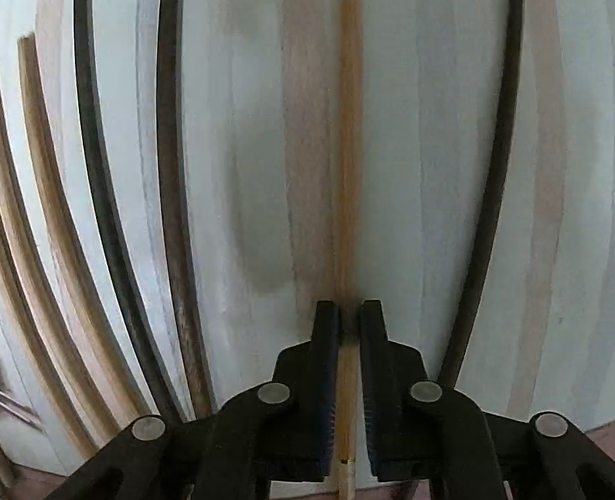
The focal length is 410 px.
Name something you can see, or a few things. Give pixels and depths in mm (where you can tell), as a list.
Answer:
- striped cloth [414, 90]: 90 mm
- light chopstick [348, 129]

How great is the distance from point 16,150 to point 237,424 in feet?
0.321

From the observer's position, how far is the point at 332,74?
0.089 m

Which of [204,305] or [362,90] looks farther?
[204,305]

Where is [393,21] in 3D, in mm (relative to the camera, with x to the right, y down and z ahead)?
(20, -54, 85)

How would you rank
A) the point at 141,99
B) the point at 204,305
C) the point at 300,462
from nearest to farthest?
the point at 300,462 → the point at 141,99 → the point at 204,305

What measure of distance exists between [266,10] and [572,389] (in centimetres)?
16.7

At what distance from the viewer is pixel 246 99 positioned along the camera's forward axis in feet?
0.294

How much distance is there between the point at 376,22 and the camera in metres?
0.085

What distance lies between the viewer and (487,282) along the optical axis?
11.1cm

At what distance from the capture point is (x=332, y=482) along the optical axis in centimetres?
14.3

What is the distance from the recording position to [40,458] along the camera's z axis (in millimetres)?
136

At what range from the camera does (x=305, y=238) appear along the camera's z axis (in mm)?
103

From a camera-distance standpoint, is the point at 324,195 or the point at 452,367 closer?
the point at 324,195

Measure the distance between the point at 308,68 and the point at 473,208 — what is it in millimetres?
57

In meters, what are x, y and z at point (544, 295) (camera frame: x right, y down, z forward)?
(0.074, 0.016, 0.114)

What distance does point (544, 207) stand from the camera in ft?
0.341
